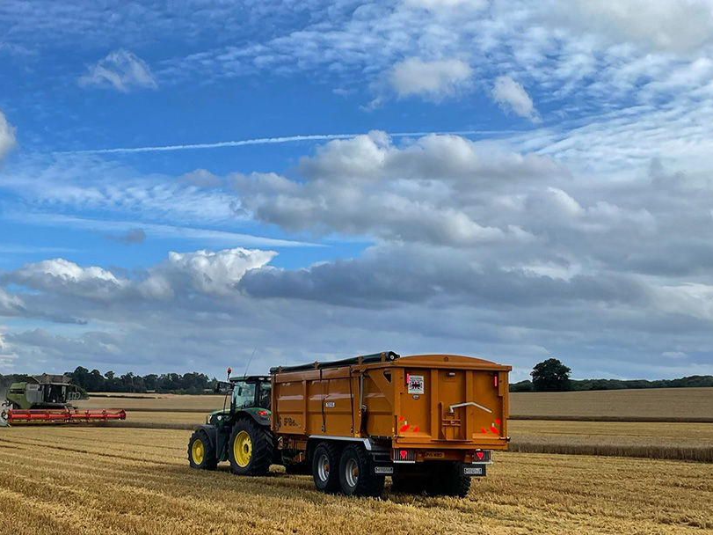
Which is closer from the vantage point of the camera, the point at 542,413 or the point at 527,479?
the point at 527,479

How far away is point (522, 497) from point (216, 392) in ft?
31.4

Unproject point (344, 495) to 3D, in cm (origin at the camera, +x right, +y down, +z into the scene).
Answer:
(-23, 432, 1712)

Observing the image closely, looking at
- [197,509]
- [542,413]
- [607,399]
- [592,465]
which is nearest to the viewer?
[197,509]

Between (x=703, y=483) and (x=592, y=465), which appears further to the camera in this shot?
(x=592, y=465)

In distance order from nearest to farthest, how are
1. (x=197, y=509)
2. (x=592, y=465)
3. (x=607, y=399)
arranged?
1. (x=197, y=509)
2. (x=592, y=465)
3. (x=607, y=399)

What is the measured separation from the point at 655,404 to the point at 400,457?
176ft

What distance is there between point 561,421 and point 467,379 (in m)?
39.2

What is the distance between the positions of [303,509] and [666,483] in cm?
897

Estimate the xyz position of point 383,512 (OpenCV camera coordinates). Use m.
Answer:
(0.45, 4.02, 14.88)

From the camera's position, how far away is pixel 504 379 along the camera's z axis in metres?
17.8

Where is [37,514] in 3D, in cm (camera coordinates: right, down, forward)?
(-492, 380, 1383)

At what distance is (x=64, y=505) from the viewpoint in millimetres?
14906

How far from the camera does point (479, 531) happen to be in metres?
13.1

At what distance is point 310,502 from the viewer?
15796 millimetres

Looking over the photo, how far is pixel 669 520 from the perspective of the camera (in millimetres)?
14370

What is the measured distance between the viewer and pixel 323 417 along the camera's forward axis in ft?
61.0

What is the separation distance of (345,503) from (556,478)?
6.66m

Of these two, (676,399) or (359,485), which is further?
(676,399)

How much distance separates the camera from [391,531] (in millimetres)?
12853

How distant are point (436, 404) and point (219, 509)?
15.2 ft

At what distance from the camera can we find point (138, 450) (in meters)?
29.2

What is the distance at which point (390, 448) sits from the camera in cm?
1673
